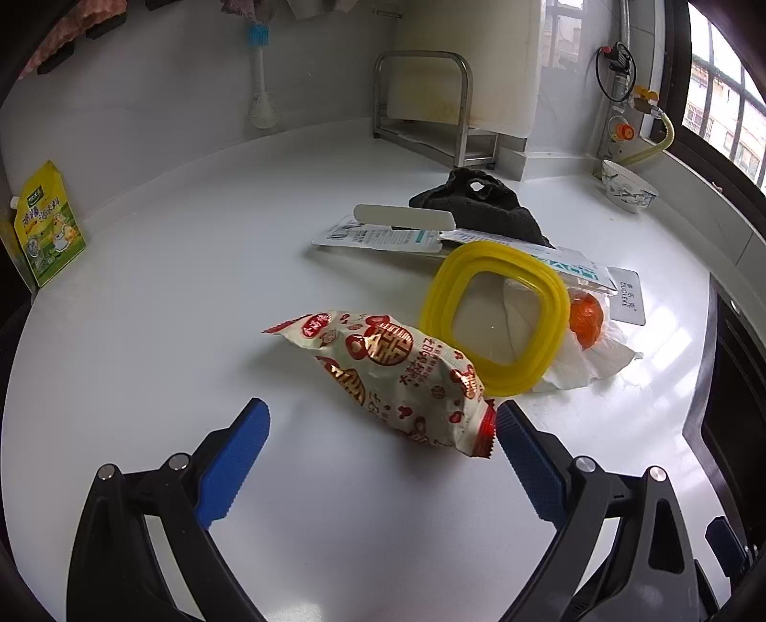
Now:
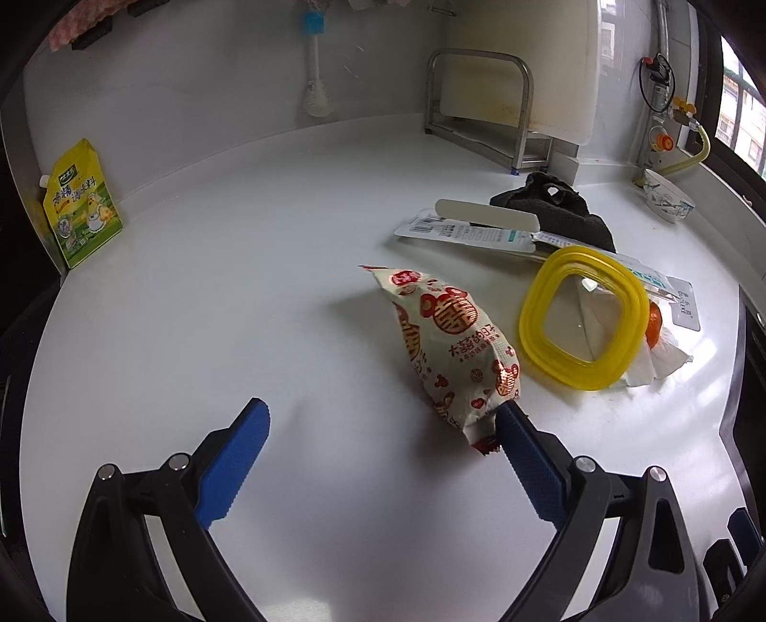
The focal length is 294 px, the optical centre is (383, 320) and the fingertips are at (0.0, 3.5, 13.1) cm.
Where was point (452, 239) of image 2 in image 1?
[363, 244]
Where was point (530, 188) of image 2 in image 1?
[453, 185]
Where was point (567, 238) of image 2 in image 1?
[487, 234]
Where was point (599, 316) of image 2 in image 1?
[523, 314]
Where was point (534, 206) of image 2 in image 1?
[453, 203]
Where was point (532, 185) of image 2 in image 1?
[455, 182]
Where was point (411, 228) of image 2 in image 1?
[328, 237]
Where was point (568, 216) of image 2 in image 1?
[490, 211]
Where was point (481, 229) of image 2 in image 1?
[394, 232]
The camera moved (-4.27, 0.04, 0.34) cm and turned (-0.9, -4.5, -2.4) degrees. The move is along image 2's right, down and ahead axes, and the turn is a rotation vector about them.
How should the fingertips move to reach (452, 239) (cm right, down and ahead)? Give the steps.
Same point in image 1: (363, 244)
Lens distortion: small
Corrected for the turn = (363, 244) rotated by (0.9, 4.5, 2.4) degrees = (389, 239)
Disparity in x = 389 − 452 = -63 px
Pixels from centre = 389 − 383 = 6 px
Depth = (focal length × move right − pixels from centre × move ahead) ÷ disparity = (294 × (-4.27) − 6 × 0.34) ÷ (-63) = (-1255.38 − 2.04) ÷ (-63) = -1257.42 ÷ (-63) = 20.0 cm
Right of the camera ≈ 4.9 cm
Down from the camera ≈ -5.8 cm
From the fingertips = (right, down, depth) − fingertips = (4.9, -5.8, 20.0) − (0.0, 3.5, 13.1) = (4.9, -9.3, 6.9) cm
Is that point where the fingertips would close? no
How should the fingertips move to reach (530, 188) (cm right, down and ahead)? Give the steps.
Same point in image 1: (453, 185)
Lens distortion: too large to triangulate
Depth by eye ≈ 19.2 cm
Right of the camera ≈ 11.4 cm
Down from the camera ≈ -10.4 cm
From the fingertips = (right, down, depth) − fingertips = (11.4, -10.4, 19.2) − (0.0, 3.5, 13.1) = (11.4, -13.9, 6.1) cm
Is that point where the fingertips would close? no
